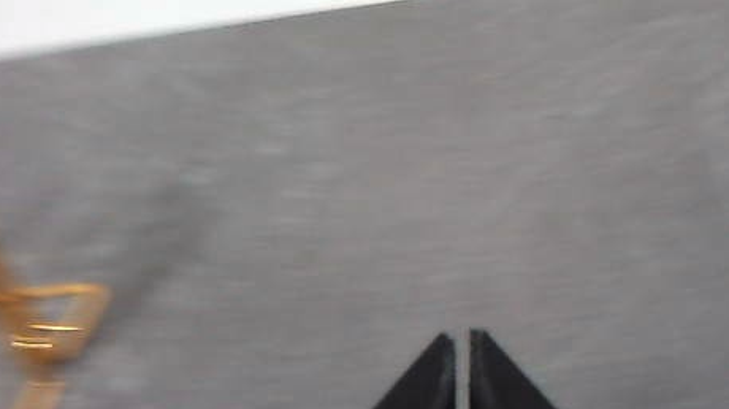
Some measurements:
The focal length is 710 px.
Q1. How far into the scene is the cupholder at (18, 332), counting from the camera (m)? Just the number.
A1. 0.302

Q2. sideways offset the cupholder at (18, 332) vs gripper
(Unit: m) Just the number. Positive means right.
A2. -0.185

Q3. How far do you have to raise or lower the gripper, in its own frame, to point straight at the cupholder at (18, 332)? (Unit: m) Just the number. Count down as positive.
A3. 0.095

